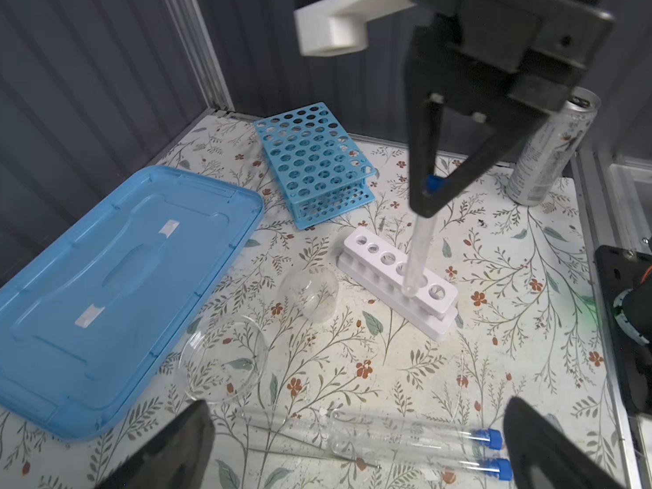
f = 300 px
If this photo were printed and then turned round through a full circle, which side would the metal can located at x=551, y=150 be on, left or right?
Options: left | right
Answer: right
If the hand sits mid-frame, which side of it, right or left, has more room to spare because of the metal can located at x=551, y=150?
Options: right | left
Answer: left
